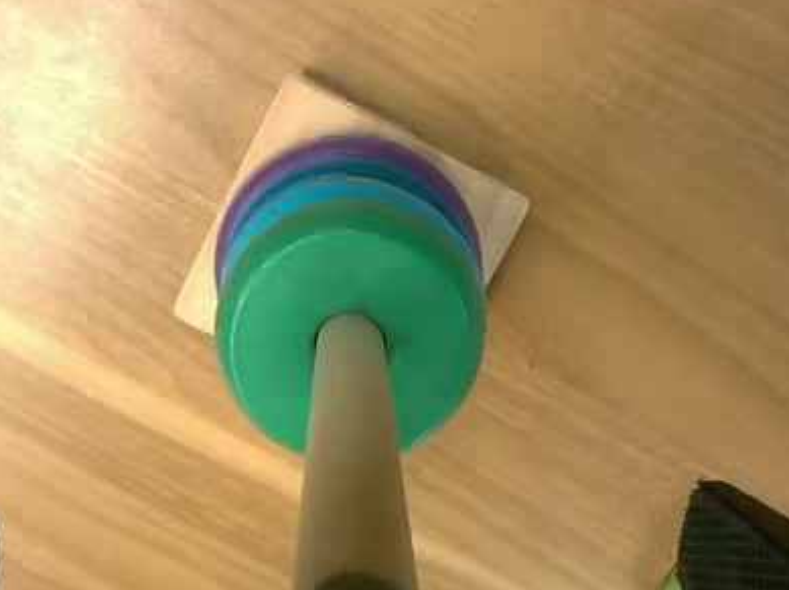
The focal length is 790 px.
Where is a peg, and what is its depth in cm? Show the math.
Location: (357, 497)
Edges: (301, 499), (404, 499)
Apparent size = 404 − 301 = 103 px
Real size ≈ 1.3 cm
Distance from the camera = focal length × real size / apparent size = 790 × 1.3 / 103 = 10.0 cm
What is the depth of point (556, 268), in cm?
26.2
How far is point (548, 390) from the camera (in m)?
0.271
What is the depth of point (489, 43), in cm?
24.6
